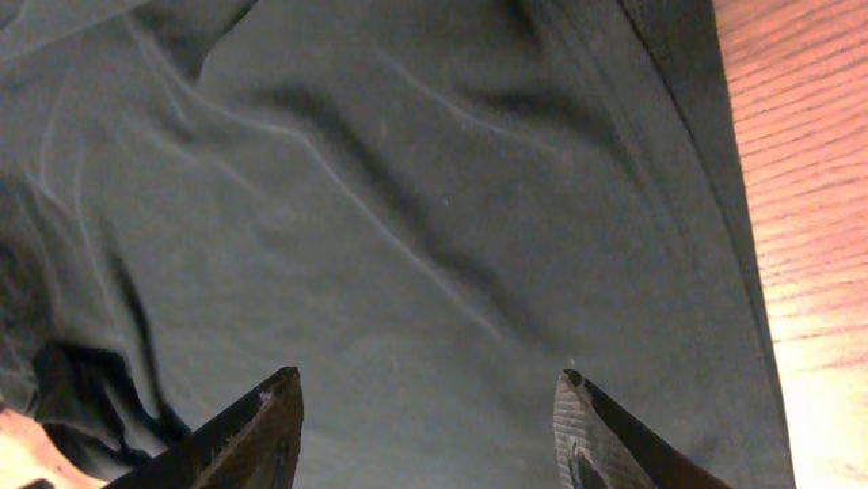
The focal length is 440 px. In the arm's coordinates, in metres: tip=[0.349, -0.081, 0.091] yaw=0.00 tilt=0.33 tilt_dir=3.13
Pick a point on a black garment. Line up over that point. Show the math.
Black garment: pixel (393, 194)
Going straight down, the gripper lands at: (511, 229)
Gap right in the image ≈ -0.053 m
Gap up in the image ≈ 0.009 m
Image right, in the arm's axes = (cos(yaw), sin(yaw)) = (cos(0.00), sin(0.00)) = (1.000, 0.000)
Image up, in the arm's axes = (-sin(yaw), cos(yaw)) = (0.000, 1.000)
Move = gap right × image right + gap up × image up = -0.053 × (1.000, 0.000) + 0.009 × (0.000, 1.000) = (-0.053, 0.009) m
New position = tip + move = (0.349, -0.081) + (-0.053, 0.009) = (0.296, -0.072) m
Distance to move = √((-0.053)² + 0.009²) = 0.054 m
Lined up before the move (within 0.02 m)? 0.054 ≥ 0.02, so no
